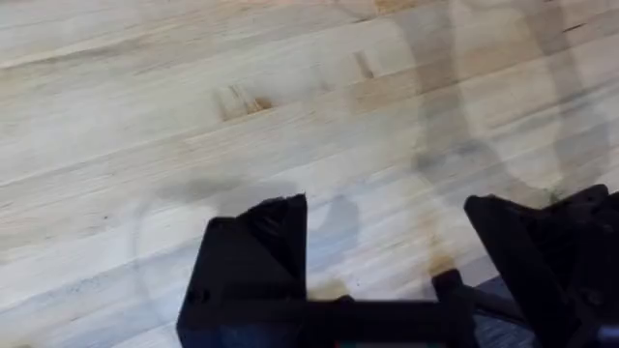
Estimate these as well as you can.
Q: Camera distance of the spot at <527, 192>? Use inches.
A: 23.2 in.
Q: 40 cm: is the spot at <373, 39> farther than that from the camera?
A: Yes.
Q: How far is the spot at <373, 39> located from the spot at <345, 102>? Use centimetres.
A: 11.3 cm.
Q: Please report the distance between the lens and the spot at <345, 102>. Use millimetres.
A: 527 mm.
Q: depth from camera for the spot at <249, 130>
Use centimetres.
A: 49.2 cm.
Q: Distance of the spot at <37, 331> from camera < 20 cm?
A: No.
